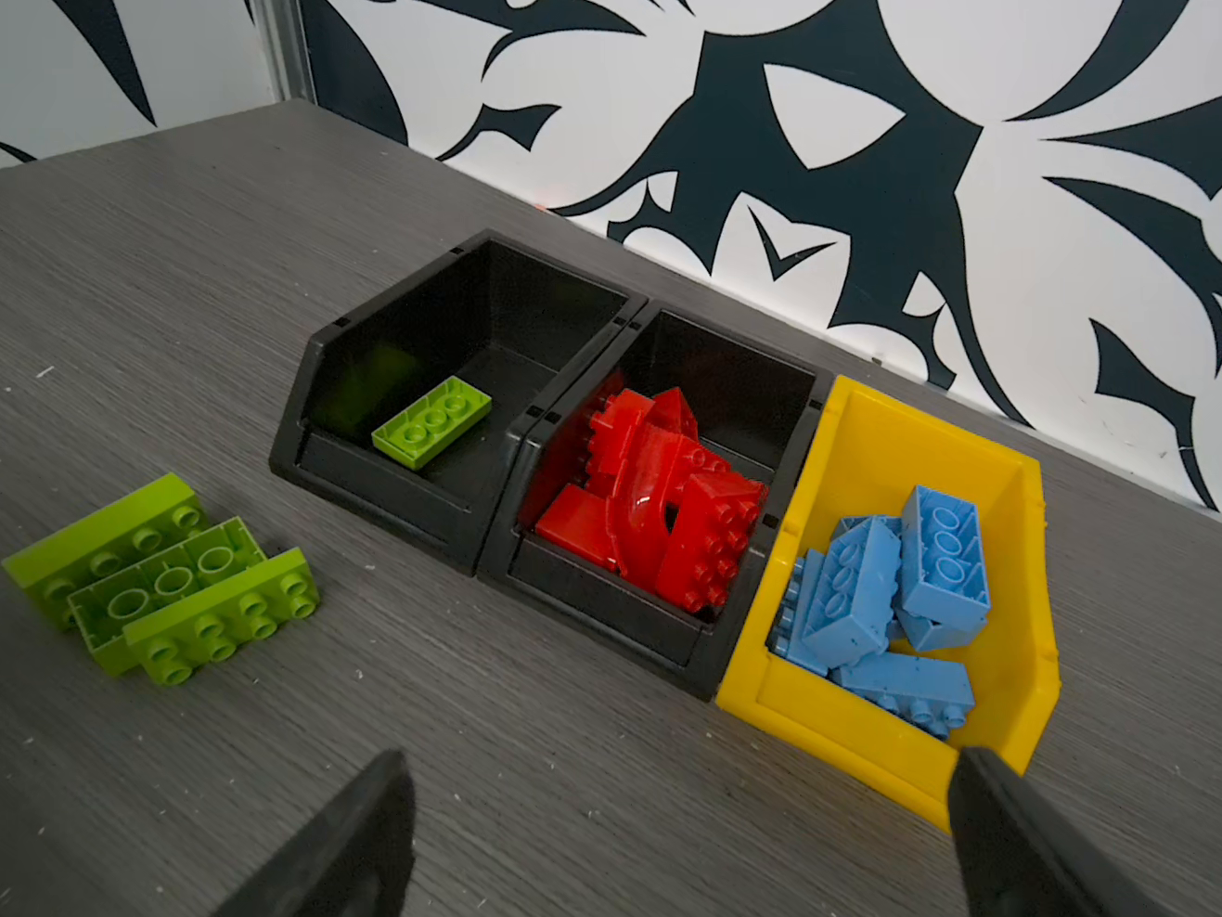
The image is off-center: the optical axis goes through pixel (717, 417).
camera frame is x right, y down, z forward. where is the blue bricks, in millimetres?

(82, 71, 274)

